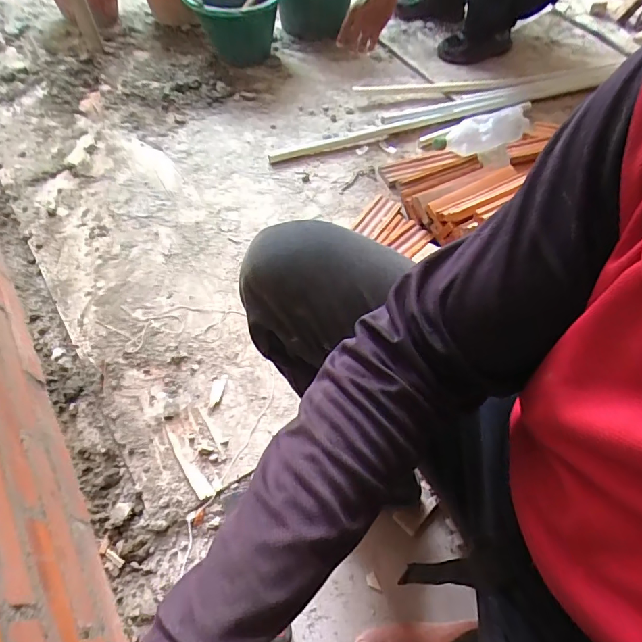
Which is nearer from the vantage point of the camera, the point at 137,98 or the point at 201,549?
the point at 201,549

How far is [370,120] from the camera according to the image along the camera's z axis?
1.07 metres

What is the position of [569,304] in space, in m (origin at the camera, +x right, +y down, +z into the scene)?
(0.133, -0.009, 0.236)

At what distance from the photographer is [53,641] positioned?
391 mm

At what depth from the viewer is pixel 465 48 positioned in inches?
50.49

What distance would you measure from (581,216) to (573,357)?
2.72 inches

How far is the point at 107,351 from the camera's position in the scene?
2.457 ft

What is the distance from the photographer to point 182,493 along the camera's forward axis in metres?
0.63

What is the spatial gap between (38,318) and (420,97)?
1.00m

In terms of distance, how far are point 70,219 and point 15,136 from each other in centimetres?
29.9

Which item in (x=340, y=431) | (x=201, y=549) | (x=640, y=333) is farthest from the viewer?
(x=201, y=549)

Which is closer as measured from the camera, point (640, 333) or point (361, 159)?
point (640, 333)

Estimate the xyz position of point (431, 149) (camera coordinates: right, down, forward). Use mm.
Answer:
(255, -397, 1019)

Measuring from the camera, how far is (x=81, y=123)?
1.04 meters

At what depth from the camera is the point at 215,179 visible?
3.165ft

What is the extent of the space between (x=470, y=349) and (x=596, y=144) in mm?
123

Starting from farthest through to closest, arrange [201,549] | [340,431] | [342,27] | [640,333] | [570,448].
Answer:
[342,27]
[201,549]
[340,431]
[570,448]
[640,333]

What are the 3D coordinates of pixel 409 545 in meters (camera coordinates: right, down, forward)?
(0.125, 0.318, 0.623)

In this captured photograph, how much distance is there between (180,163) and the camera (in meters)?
0.97

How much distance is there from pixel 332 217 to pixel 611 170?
0.75 meters

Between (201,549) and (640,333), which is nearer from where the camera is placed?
(640,333)

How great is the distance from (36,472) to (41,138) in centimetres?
82.6

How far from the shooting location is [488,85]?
121.3 centimetres
